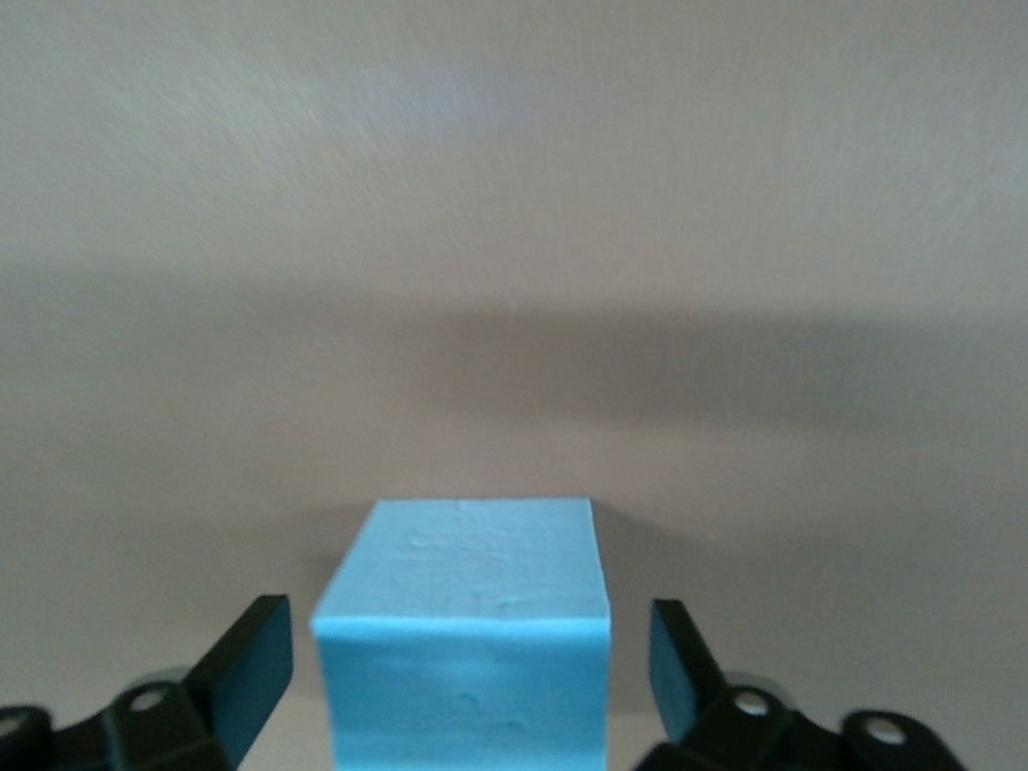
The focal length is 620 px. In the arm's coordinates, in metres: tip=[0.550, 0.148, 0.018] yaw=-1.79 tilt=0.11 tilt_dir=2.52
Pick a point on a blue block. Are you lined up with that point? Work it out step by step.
Blue block: at (463, 644)
Spot straight below the gripper: (477, 614)
Gap right in the picture ≈ 0.002 m
Gap up in the picture ≈ 0.018 m (as if seen from straight overhead; perspective puts the point's pixel below the landing spot)
Picture right, in the arm's axes = (cos(yaw), sin(yaw)) = (cos(-1.79), sin(-1.79)) = (-0.217, -0.976)
Picture up, in the arm's axes = (-sin(yaw), cos(yaw)) = (0.976, -0.217)
Move = gap right × picture right + gap up × picture up = 0.002 × (-0.217, -0.976) + 0.018 × (0.976, -0.217) = (0.017, -0.006) m
Target = tip + move = (0.550, 0.148) + (0.017, -0.006) = (0.567, 0.142) m
Length of the move = √(0.017² + (-0.006)²) = 0.018 m
Lined up (within 0.02 m)? 0.018 < 0.02, so yes
